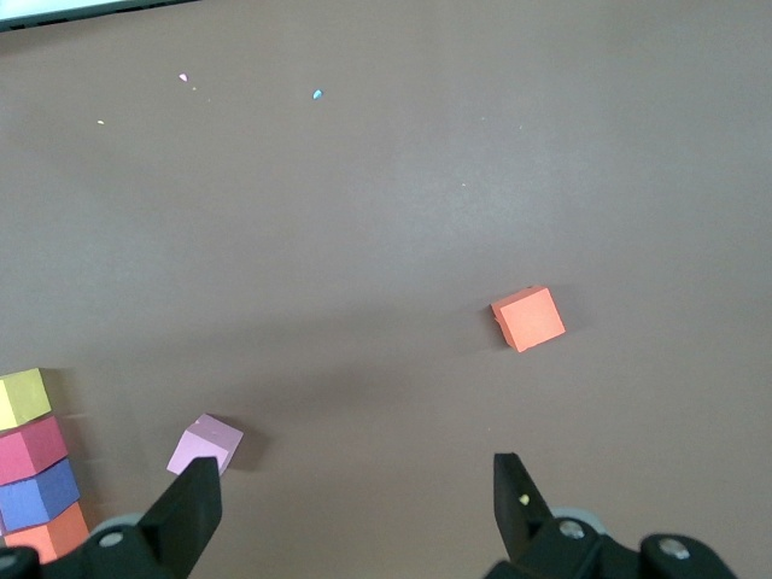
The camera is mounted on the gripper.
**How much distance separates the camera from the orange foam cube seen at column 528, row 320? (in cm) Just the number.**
55.7

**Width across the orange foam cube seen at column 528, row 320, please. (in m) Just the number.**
0.070

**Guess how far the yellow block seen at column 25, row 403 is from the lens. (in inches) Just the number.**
24.0

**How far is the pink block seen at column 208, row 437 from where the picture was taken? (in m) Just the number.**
0.593

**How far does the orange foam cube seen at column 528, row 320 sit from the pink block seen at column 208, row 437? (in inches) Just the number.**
16.8

